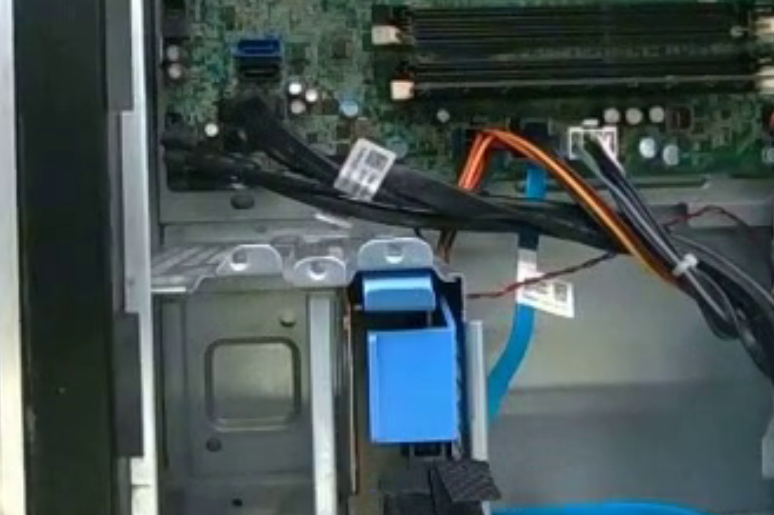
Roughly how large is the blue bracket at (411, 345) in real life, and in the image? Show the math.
Real span ≈ 4.0 cm
Edges: (406, 273), (418, 442)
Span in pixels = sqrt((418 - 406)^2 + (442 - 273)^2) = 169 px
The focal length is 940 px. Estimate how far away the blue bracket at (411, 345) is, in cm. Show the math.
Distance = focal length * real span / span in pixels = 940 * 4.0 / 169 = 22.2 cm
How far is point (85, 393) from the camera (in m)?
0.197
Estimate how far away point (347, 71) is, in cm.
35.9
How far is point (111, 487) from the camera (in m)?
0.198
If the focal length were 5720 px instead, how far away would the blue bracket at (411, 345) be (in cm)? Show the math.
Distance = focal length * real span / span in pixels = 5720 * 4.0 / 169 = 135.4 cm
